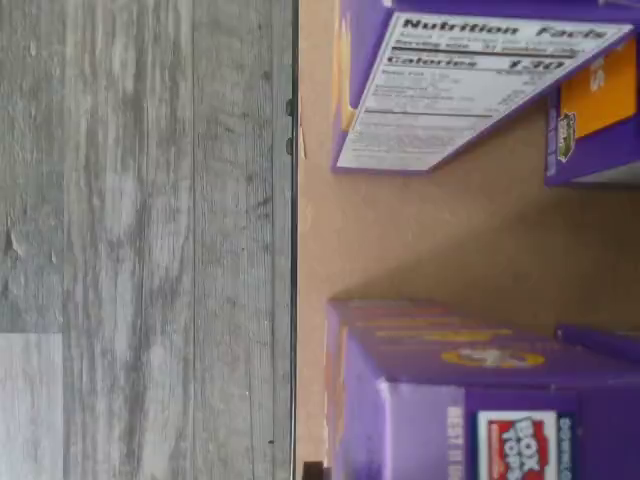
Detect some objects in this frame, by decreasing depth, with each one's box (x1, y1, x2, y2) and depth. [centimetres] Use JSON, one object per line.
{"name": "purple cracker box", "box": [556, 324, 640, 365], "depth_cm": 23.4}
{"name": "purple cracker box", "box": [332, 0, 640, 172], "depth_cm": 14.0}
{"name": "purple cracker box", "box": [325, 301, 640, 480], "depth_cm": 9.7}

